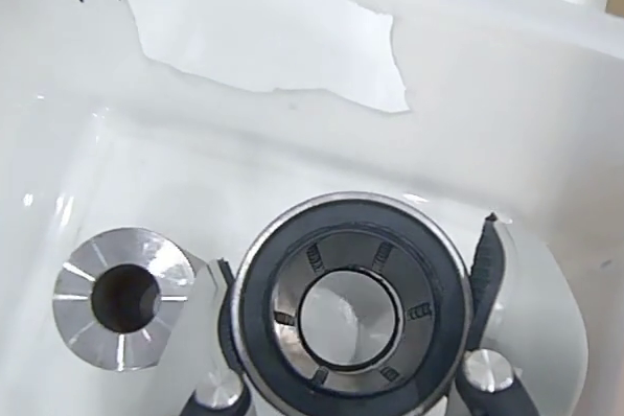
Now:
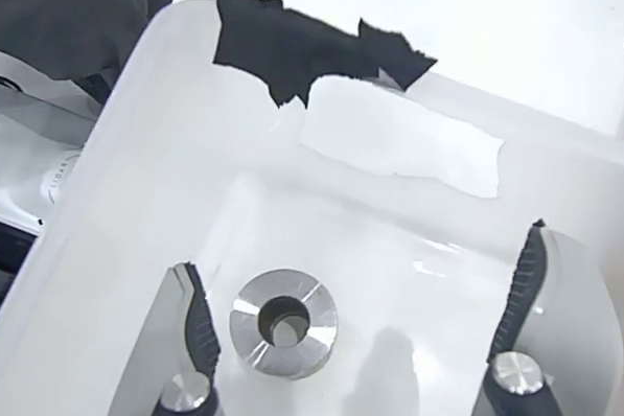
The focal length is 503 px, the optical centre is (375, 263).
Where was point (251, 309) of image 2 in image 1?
[85, 282]
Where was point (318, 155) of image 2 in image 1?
[177, 72]
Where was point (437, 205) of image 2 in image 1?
[341, 128]
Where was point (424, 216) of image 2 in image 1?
[333, 145]
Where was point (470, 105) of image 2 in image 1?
out of view
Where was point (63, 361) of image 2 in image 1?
out of view
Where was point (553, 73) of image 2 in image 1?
out of view
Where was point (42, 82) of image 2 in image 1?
out of view
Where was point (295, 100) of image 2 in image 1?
out of view
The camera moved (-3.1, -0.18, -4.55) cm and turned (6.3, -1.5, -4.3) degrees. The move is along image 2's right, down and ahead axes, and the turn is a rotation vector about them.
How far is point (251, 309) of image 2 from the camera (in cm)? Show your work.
In image 1: (85, 282)
Lens distortion: small
Corrected for the turn = (85, 282) rotated by (-6.3, 1.5, 4.3) degrees = (97, 316)
Disparity in x = 97 - 251 = -154 px
Pixels from centre = 97 - 375 = -278 px
Depth = (focal length × move right - pixels from centre × move ahead) / disparity = (503 × (-3.1) - (-278) × (-4.55)) / (-154) = (-1559.3 - 1264.9) / (-154) = -2824.2 / (-154) = 18.3 cm
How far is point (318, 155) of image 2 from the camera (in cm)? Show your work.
In image 1: (177, 72)
Lens distortion: small
Corrected for the turn = (177, 72) rotated by (-6.3, 1.5, 4.3) degrees = (211, 121)
Disparity in x = 211 - 318 = -107 px
Pixels from centre = 211 - 375 = -164 px
Depth = (focal length × move right - pixels from centre × move ahead) / disparity = (503 × (-3.1) - (-164) × (-4.55)) / (-107) = (-1559.3 - 746.2) / (-107) = -2305.5 / (-107) = 21.5 cm
